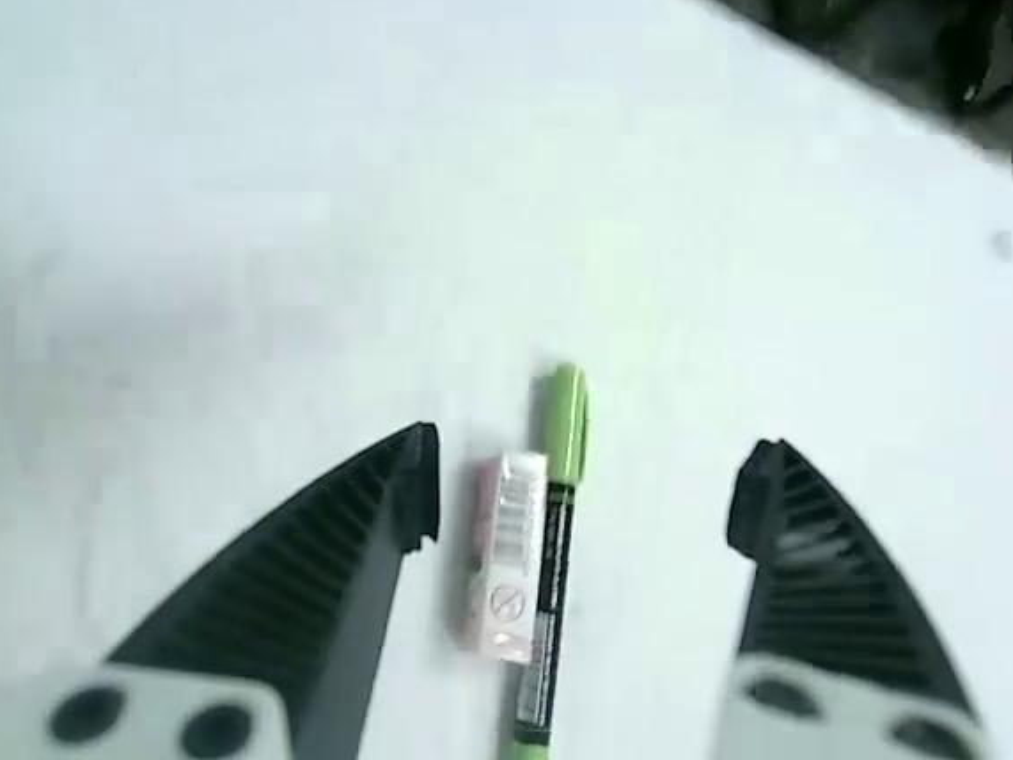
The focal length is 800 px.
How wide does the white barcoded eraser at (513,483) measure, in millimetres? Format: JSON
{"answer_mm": 20}

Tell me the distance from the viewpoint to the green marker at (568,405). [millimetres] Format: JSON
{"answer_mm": 269}

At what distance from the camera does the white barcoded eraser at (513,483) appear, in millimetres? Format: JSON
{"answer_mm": 250}

